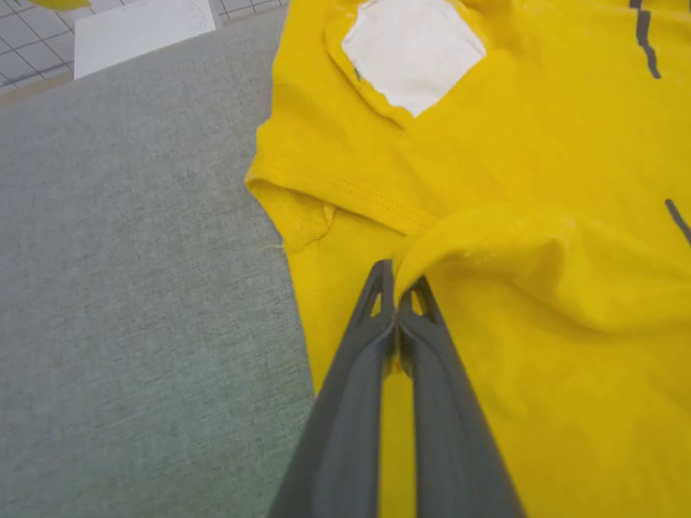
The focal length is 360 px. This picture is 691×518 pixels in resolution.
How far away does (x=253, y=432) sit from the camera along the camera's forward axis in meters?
0.123

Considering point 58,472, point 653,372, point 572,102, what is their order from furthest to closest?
point 572,102 → point 58,472 → point 653,372

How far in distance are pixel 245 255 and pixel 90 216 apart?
0.078 m

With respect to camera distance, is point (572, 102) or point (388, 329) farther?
point (572, 102)

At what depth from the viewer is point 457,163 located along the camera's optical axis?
0.146 m

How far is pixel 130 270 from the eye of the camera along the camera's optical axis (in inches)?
5.98

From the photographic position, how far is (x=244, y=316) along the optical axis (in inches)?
5.41

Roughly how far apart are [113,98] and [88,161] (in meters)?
0.044

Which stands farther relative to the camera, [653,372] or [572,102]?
[572,102]

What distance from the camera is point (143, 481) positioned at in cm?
12.3

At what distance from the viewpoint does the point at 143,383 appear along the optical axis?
0.441ft

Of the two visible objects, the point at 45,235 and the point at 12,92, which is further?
the point at 12,92

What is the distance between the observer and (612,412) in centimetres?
10.4

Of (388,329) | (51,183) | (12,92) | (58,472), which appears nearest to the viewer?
(388,329)

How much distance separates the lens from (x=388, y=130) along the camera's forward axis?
154mm

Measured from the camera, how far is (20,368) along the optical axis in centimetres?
14.5

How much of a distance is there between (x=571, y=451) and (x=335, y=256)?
101 mm

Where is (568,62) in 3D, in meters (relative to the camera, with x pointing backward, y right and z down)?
(-0.157, 0.108, -0.096)

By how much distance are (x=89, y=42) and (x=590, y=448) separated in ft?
2.556

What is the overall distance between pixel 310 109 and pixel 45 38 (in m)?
0.721

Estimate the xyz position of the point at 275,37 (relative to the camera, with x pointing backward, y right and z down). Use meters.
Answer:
(-0.201, -0.039, -0.126)

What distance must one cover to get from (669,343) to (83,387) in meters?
0.207

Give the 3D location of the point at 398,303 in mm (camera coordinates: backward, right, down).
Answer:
(-86, 13, 11)
